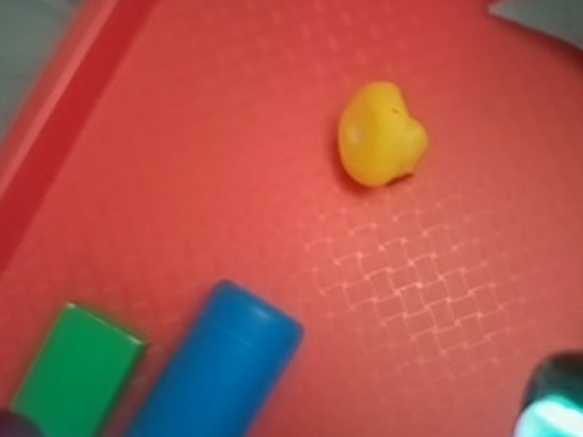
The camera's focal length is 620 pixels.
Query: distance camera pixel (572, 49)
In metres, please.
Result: Roughly 0.226 m.
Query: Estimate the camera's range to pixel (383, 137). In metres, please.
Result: Roughly 0.196 m.
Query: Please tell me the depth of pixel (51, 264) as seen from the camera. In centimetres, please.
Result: Roughly 21.3 cm.
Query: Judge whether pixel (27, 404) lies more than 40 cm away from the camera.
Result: No.
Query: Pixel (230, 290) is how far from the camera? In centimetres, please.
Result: Roughly 18.5 cm.
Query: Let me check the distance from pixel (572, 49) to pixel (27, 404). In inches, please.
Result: Roughly 9.0 in.
